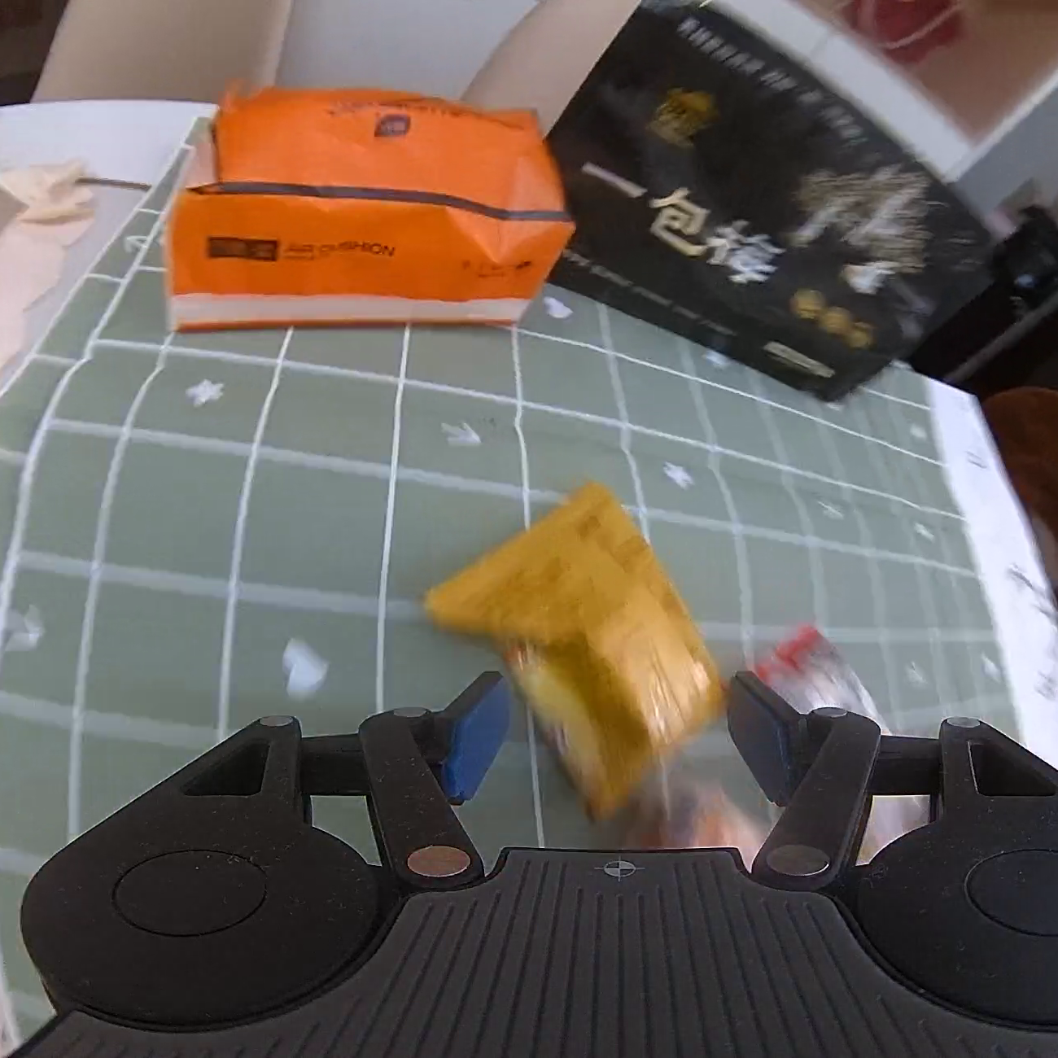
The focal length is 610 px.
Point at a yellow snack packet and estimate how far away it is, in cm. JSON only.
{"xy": [592, 628], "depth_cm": 18.3}
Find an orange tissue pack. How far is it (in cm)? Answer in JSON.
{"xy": [363, 220], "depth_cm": 17.8}
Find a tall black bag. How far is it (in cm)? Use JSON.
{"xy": [761, 236], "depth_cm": 27.7}
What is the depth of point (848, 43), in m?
0.730
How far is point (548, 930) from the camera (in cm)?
5.0
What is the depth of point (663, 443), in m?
0.281
